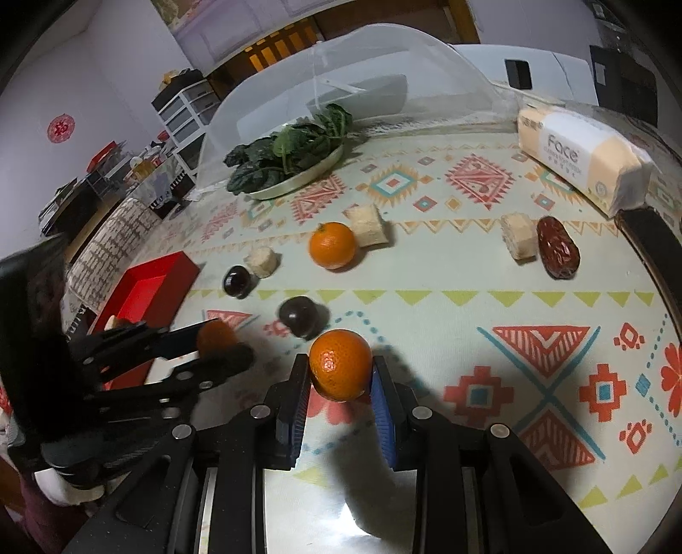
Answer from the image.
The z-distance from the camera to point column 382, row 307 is 0.168 m.
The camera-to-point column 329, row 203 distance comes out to 0.274 m.
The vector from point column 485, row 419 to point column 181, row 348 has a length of 0.190 m.
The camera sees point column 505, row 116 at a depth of 0.226 m.
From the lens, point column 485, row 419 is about 0.103 m away.
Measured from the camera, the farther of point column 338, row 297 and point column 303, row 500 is point column 338, row 297.
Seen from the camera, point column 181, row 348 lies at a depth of 0.156 m.
